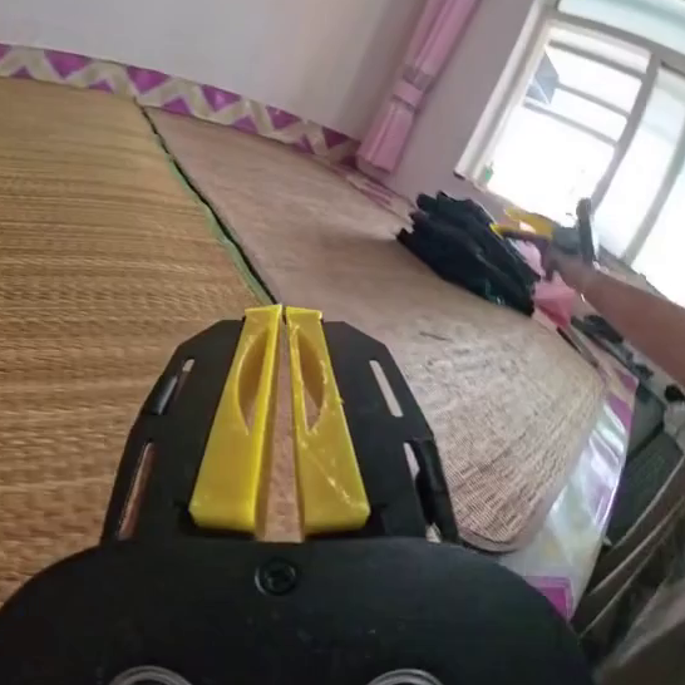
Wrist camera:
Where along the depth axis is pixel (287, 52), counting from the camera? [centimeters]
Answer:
~202.7cm
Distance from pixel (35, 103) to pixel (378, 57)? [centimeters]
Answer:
~262.5cm
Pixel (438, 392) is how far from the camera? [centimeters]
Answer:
~58.5cm
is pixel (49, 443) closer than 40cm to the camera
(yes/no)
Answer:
Yes
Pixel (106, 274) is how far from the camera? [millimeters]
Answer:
~400mm
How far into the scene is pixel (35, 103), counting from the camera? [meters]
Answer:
~0.848m
